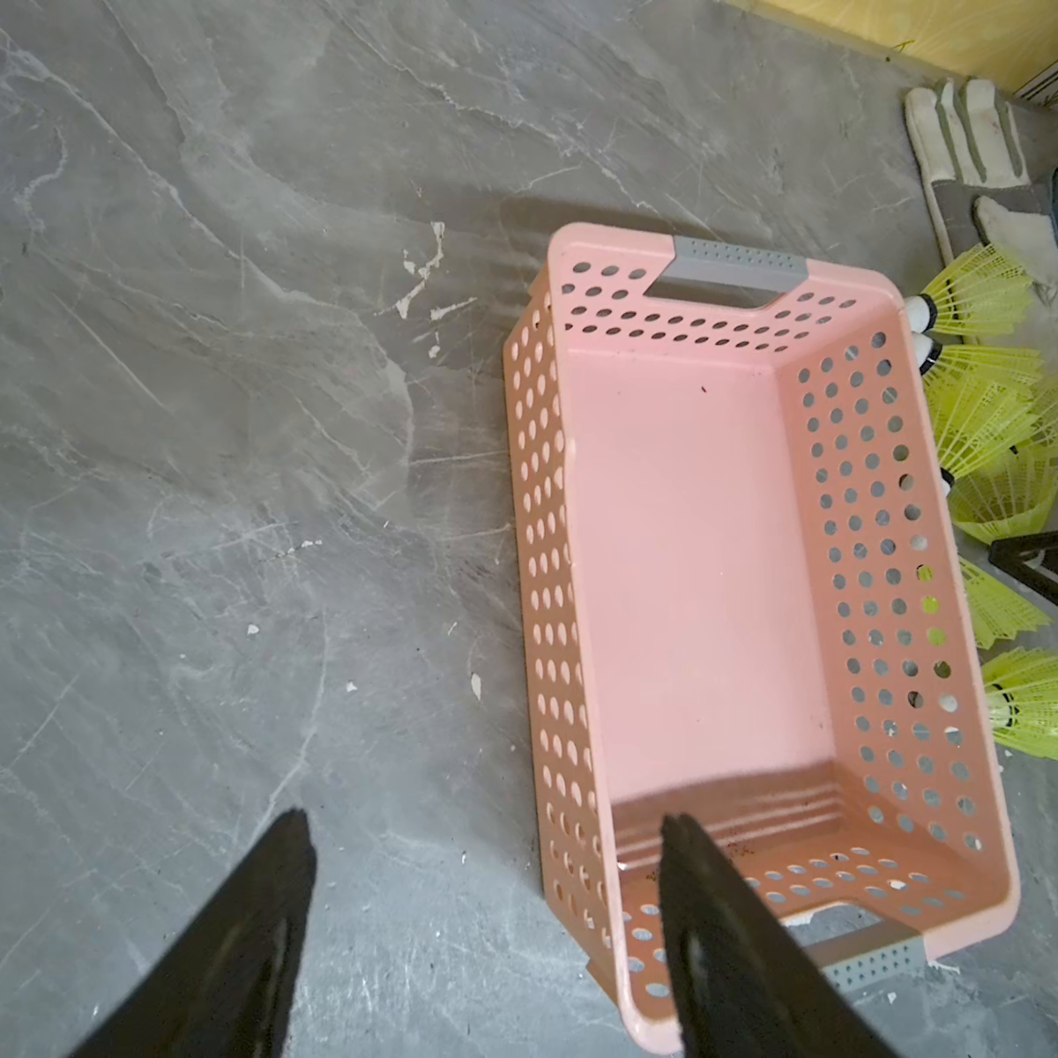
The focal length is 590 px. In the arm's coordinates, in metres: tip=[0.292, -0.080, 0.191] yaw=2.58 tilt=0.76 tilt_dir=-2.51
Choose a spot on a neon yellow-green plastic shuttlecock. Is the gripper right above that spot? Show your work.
Neon yellow-green plastic shuttlecock: at (1055, 707)
Where the gripper would land: (341, 725)
Error right in the picture ≈ 0.406 m
Error up in the picture ≈ -0.002 m
Picture right, in the arm's axes = (cos(yaw), sin(yaw)) = (cos(2.58), sin(2.58)) = (-0.846, 0.533)
Picture up, in the arm's axes = (-sin(yaw), cos(yaw)) = (-0.533, -0.846)
Move = error right × picture right + error up × picture up = 0.406 × (-0.846, 0.533) + (-0.002) × (-0.533, -0.846) = (-0.342, 0.218) m
Goal = tip + move = (0.292, -0.080) + (-0.342, 0.218) = (-0.050, 0.138) m
Length of the move = √((-0.342)² + 0.218²) = 0.406 m
Lined up (within 0.02 m)? 0.406 ≥ 0.02, so no
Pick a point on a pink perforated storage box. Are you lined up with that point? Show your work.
Pink perforated storage box: at (756, 681)
Where the gripper would land: (341, 725)
Error right in the picture ≈ 0.232 m
Error up in the picture ≈ 0.014 m
Picture right, in the arm's axes = (cos(yaw), sin(yaw)) = (cos(2.58), sin(2.58)) = (-0.846, 0.533)
Picture up, in the arm's axes = (-sin(yaw), cos(yaw)) = (-0.533, -0.846)
Move = error right × picture right + error up × picture up = 0.232 × (-0.846, 0.533) + 0.014 × (-0.533, -0.846) = (-0.204, 0.112) m
Goal = tip + move = (0.292, -0.080) + (-0.204, 0.112) = (0.088, 0.032) m
Length of the move = √((-0.204)² + 0.112²) = 0.233 m
Lined up (within 0.02 m)? 0.233 ≥ 0.02, so no
